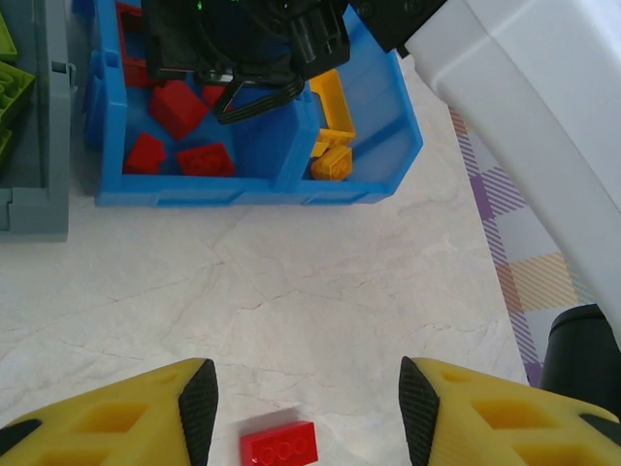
How much do the fingers need to go left or right to get in line with the grey bin seen at x=35, y=174? Measure in centimetres. Leave out the unit. Positive means left.
20.7
How much do the fingers need to go left or right to get in line with the green brick seen at x=16, y=82? Measure in centimetres. Leave out the unit. Use signs: + is left.
21.3
How much do the fingers need to go left or right to get in line with the blue bin seen at x=270, y=146? Measure in centimetres. Leave out the unit. Count left as positive.
3.1
In the hand cam, gripper up or down to aim squarely at the green brick seen at x=16, y=82?
up
